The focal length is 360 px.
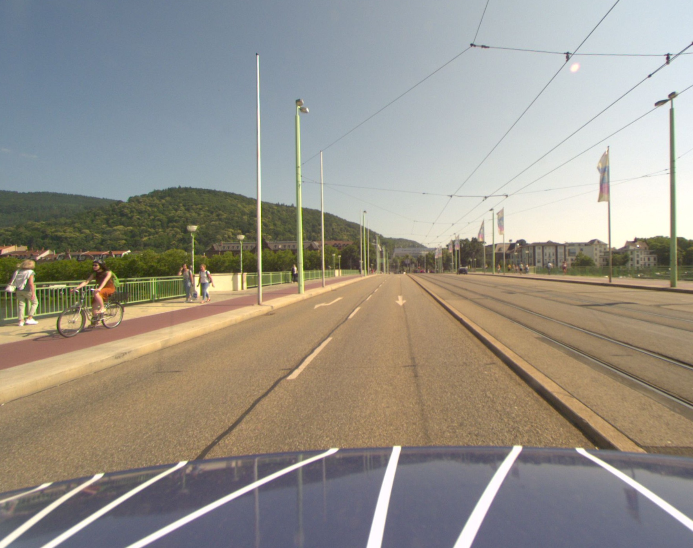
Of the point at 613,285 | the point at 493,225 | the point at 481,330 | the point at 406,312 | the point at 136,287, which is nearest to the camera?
the point at 481,330

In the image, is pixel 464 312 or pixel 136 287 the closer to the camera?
pixel 464 312

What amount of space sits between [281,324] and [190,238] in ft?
31.6

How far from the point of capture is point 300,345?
814 cm

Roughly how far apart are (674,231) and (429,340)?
19.2m

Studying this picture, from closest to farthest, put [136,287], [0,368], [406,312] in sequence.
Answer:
[0,368] → [406,312] → [136,287]

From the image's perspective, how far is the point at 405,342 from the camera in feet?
25.4

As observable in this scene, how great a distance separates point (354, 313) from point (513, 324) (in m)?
6.00

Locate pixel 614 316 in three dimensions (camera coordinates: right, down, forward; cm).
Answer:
(769, 124, 923)

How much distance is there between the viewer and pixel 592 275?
1323 inches

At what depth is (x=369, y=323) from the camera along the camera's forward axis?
35.2ft

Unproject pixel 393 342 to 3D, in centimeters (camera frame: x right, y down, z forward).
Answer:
(109, 150, 785)

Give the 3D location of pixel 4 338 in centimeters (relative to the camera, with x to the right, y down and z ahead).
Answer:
(-765, 147, 940)

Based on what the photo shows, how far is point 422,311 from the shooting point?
12633 mm

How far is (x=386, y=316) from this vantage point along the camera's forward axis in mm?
11852

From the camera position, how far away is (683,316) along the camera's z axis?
8.72 metres

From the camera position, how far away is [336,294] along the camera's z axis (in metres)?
22.5

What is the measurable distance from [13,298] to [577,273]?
43.2 metres

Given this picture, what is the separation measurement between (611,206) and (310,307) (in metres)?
22.8

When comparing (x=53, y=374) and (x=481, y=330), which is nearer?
(x=53, y=374)

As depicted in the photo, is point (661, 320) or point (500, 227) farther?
point (500, 227)

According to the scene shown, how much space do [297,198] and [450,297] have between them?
1006cm

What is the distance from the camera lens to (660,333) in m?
6.96
